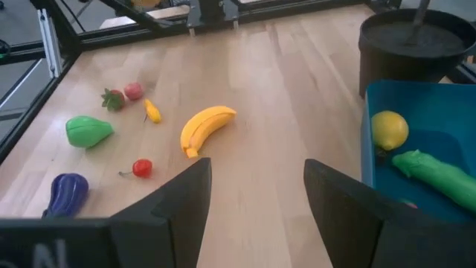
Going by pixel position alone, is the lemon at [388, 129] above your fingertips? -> Yes.
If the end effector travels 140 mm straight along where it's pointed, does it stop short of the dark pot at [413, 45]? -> Yes.
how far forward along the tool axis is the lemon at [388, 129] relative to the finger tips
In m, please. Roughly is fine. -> Around 0.16 m to go.
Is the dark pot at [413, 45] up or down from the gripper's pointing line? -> It's up in the gripper's frame.
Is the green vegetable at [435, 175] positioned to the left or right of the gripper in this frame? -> Right, that's it.
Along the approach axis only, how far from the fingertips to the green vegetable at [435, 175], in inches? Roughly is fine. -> 5 in along the approach axis.
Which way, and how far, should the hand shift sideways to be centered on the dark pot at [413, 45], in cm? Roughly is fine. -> Estimate: 20 cm to the right.
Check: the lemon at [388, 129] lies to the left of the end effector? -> No.
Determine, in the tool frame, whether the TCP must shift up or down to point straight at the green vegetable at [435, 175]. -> The gripper should go down.
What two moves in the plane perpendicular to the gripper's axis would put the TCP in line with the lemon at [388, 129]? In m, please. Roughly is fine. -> It's 0.16 m to the right and 0.04 m down.
